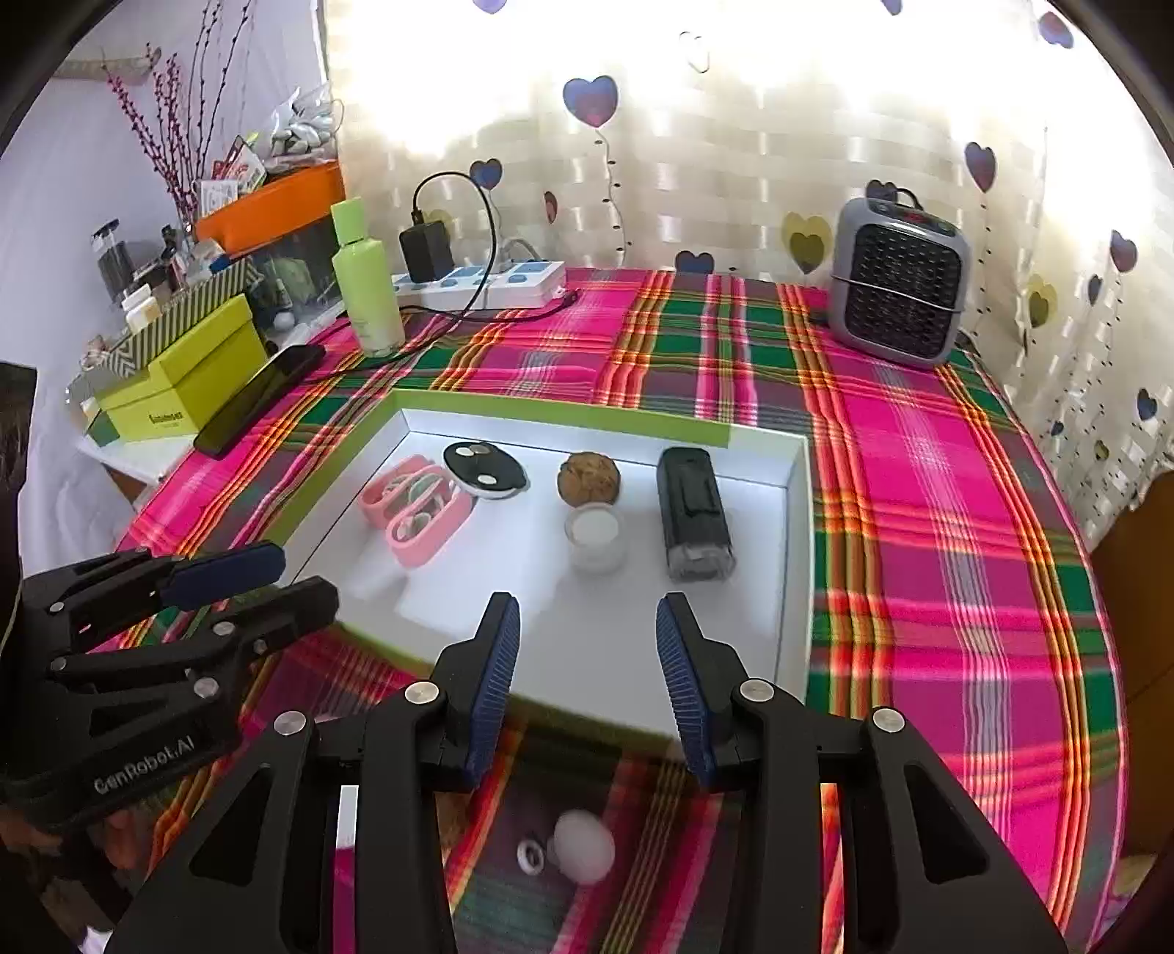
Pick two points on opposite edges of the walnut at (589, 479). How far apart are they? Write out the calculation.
Real size ≈ 2.9 cm
Opposite edges: (558, 479), (619, 479)
Size in pixels = 619 − 558 = 61 px
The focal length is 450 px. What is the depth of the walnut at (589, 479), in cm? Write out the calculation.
Depth = focal length × real size / size in pixels = 450 × 2.9 / 61 = 21.4 cm
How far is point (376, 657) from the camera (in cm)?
17.1
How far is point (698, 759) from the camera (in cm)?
7.0
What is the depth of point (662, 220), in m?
0.442
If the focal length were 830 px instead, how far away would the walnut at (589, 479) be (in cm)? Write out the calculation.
Depth = focal length × real size / size in pixels = 830 × 2.9 / 61 = 39.5 cm
